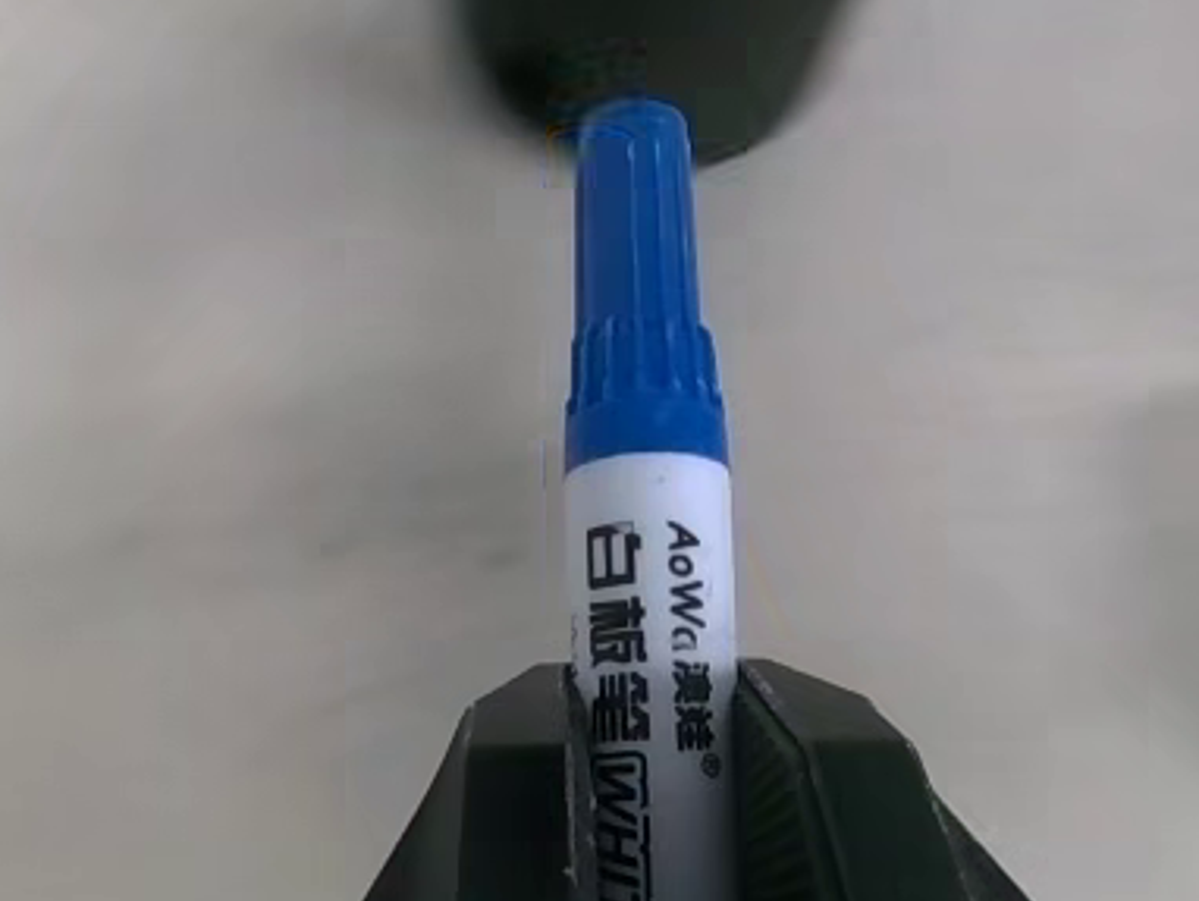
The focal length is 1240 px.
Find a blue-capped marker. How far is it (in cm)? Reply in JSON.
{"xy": [641, 337], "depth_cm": 10.3}
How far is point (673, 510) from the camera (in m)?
0.10
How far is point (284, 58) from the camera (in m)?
0.20
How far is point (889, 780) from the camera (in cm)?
7.4
